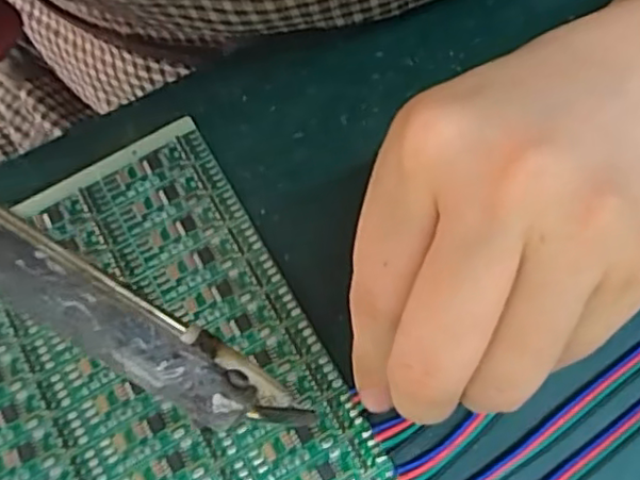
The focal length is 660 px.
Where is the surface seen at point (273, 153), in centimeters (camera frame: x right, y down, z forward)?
(-1.3, -2.7, 21.5)

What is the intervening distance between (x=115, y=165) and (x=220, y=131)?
0.111ft

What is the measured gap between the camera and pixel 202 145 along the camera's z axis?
0.22 meters

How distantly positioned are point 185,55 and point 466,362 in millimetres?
204

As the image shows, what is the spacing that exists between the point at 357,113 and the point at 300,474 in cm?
11.0

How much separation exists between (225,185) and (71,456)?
86 millimetres

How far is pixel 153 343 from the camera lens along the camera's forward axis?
0.488 ft

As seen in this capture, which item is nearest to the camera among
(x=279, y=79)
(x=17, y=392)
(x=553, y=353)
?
(x=553, y=353)

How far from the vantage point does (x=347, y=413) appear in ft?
0.60

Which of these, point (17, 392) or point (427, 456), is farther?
point (17, 392)

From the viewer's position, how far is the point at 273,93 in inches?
8.75

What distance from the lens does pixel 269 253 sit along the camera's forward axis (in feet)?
0.67

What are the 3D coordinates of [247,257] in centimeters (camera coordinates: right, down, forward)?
(-2.0, 0.5, 20.3)

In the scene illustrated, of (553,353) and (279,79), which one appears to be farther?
(279,79)

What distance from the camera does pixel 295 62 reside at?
0.23 metres

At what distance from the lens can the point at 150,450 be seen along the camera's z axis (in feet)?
0.62

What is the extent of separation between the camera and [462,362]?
12.9 centimetres

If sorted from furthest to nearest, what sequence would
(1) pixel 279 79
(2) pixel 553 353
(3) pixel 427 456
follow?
(1) pixel 279 79
(3) pixel 427 456
(2) pixel 553 353

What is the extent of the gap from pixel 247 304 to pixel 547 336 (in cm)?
9.6

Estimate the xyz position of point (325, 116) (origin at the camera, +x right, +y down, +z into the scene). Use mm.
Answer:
(3, -39, 216)

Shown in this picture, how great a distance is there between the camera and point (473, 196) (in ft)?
0.41

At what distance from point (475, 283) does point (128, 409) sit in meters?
0.11
